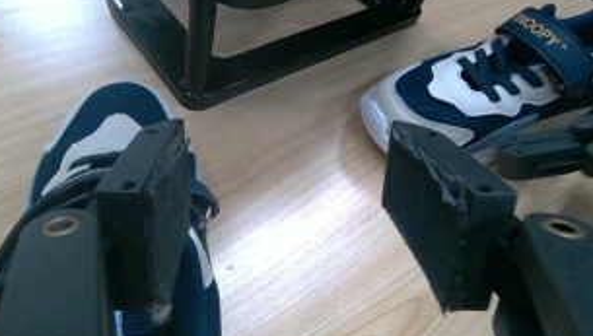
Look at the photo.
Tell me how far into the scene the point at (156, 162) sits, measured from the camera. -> approximately 86 millimeters
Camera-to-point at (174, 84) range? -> approximately 287 millimeters
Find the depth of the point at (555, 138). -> approximately 256 millimeters
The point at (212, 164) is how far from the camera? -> approximately 270 millimeters
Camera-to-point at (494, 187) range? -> approximately 81 millimeters
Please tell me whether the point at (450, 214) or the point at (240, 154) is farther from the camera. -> the point at (240, 154)
